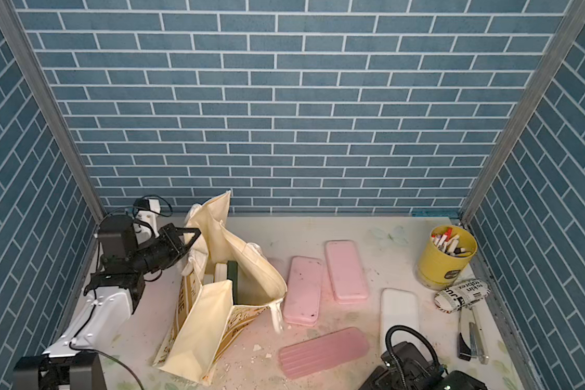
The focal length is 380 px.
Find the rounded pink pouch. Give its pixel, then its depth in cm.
(324, 351), 95.0 cm
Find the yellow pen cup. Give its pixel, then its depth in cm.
(448, 249), 101.5 cm
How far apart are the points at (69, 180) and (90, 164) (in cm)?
7.5
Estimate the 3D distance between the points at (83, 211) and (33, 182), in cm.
27.3
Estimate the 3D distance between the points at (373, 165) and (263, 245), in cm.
40.3
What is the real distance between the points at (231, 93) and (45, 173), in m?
0.52
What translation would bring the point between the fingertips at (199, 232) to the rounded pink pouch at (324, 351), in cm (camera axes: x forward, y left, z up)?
10.1, -29.2, -29.1
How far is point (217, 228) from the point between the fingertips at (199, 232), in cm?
4.3
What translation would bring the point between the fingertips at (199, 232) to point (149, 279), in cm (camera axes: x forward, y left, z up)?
-8.1, 8.5, -9.8
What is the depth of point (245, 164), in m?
1.12
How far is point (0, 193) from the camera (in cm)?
81.0
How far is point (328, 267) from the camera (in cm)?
109.0
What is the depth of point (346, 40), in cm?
85.9
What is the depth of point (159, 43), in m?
0.86
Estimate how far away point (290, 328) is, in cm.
98.3
